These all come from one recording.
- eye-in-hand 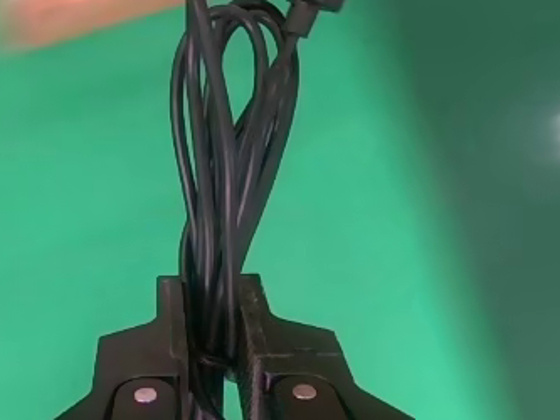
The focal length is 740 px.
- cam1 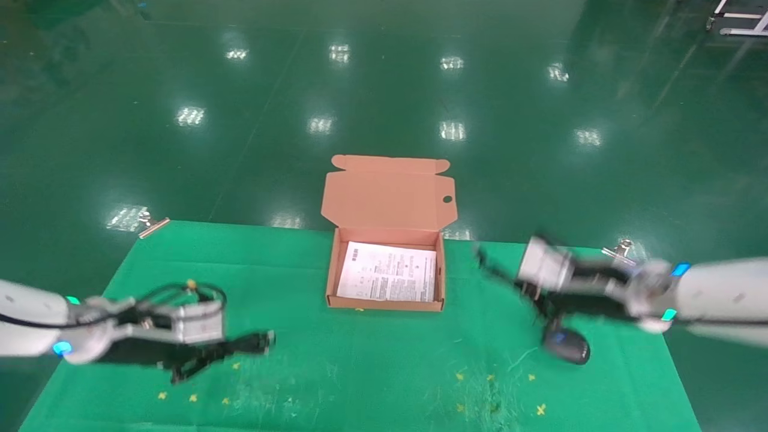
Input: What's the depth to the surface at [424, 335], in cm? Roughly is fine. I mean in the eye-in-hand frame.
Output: 42 cm
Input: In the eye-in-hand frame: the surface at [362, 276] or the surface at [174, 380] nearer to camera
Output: The surface at [174, 380]
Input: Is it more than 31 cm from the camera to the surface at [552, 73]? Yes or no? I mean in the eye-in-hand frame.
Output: Yes
